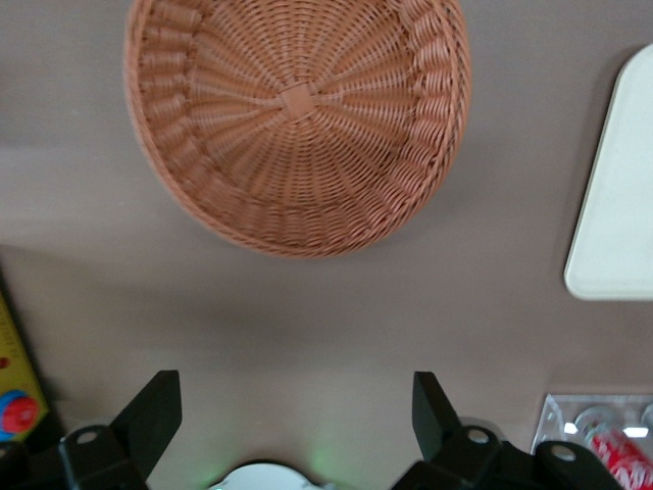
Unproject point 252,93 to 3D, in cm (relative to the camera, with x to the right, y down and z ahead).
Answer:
(-7.3, -14.9, 37.4)

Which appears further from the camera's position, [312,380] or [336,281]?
[312,380]

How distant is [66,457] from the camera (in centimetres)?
9.7

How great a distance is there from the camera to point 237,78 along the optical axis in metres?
0.369

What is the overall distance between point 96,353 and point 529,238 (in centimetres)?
56.5

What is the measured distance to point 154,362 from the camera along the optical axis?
0.533 m

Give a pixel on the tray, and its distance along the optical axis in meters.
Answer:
[616, 224], 0.426 meters

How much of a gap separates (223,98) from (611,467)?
0.603m

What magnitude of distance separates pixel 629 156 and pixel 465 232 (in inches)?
6.80

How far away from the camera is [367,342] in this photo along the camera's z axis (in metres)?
0.506

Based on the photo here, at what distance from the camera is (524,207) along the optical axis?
423mm

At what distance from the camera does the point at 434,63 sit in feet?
1.095

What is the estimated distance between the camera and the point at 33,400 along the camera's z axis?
51.1 cm

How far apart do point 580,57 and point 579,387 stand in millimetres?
410

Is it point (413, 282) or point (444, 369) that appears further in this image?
point (444, 369)

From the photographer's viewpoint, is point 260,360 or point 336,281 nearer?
point 336,281

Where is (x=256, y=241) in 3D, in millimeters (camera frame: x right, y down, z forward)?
(-72, -9, 390)

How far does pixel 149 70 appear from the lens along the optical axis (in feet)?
1.102
